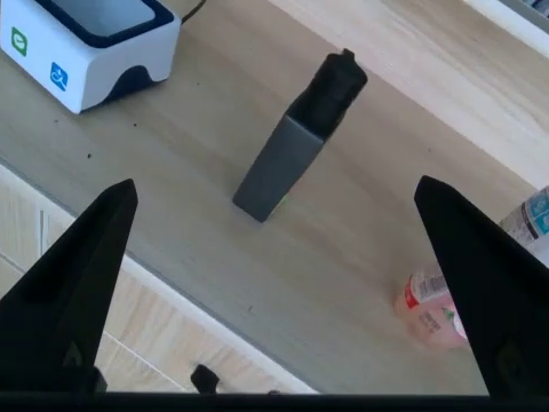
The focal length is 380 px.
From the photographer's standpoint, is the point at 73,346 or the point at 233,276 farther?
the point at 233,276

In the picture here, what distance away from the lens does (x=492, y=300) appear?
0.285 ft

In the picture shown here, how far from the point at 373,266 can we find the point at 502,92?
380mm

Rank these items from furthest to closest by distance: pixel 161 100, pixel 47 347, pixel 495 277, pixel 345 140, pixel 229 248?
1. pixel 345 140
2. pixel 161 100
3. pixel 229 248
4. pixel 495 277
5. pixel 47 347

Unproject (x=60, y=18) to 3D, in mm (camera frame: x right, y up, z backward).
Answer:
(-155, 135, -261)

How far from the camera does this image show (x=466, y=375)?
1.038 ft

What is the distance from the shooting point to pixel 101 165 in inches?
10.76

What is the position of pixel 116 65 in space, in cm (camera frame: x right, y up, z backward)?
(-12.1, 10.7, -28.0)

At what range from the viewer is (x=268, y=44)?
50.3 cm

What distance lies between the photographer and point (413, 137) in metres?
0.526

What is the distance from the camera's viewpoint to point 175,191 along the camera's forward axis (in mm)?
291

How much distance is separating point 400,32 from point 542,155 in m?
0.280

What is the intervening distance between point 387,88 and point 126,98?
1.341 feet

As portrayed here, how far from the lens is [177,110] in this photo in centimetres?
34.7

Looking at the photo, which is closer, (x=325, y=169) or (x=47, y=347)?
(x=47, y=347)

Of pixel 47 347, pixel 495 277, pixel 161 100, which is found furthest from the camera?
pixel 161 100

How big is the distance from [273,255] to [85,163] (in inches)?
6.23

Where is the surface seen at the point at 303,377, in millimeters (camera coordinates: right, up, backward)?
(19, -113, -249)

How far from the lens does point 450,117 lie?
60.0cm

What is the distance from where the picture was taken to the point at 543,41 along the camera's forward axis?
1.392 ft

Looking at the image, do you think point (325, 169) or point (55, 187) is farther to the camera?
point (325, 169)

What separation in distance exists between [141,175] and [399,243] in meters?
0.251

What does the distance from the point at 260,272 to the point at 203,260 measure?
4.5cm
